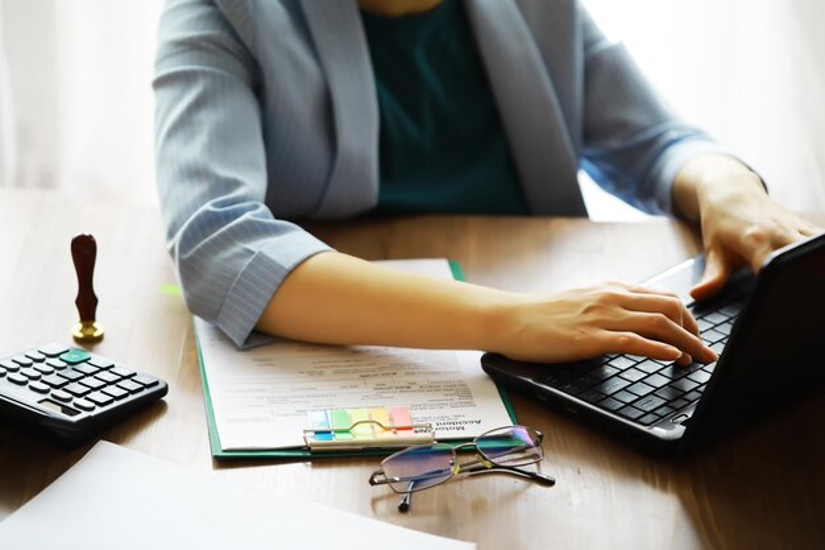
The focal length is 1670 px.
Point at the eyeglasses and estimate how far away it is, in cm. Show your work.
Pixel: (448, 466)
Opposite edges: (369, 478), (540, 447)
Size in the image = sqrt((540 - 369)**2 + (478 - 447)**2) = 174 px
True size ~ 12.4 cm
Depth = focal length * true size / size in the image = 1670 * 12.4 / 174 = 119.0 cm
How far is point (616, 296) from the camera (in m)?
1.310
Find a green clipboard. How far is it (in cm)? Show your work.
Pixel: (303, 450)
Opposite edges: (211, 437), (498, 384)
Size in the image = sqrt((498 - 211)**2 + (437 - 384)**2) = 292 px
True size ~ 20.8 cm
Depth = focal length * true size / size in the image = 1670 * 20.8 / 292 = 119.0 cm
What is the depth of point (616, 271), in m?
1.522
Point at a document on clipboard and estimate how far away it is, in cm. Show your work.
Pixel: (340, 389)
Opposite edges: (206, 397), (496, 387)
Size in the image = sqrt((496 - 206)**2 + (397 - 387)**2) = 290 px
True size ~ 22.2 cm
Depth = focal length * true size / size in the image = 1670 * 22.2 / 290 = 127.8 cm
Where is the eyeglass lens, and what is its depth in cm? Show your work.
Pixel: (512, 446)
Opposite edges: (476, 443), (540, 447)
Size in the image = sqrt((540 - 476)**2 + (447 - 443)**2) = 64 px
True size ~ 4.7 cm
Depth = focal length * true size / size in the image = 1670 * 4.7 / 64 = 122.6 cm
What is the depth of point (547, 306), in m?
1.316
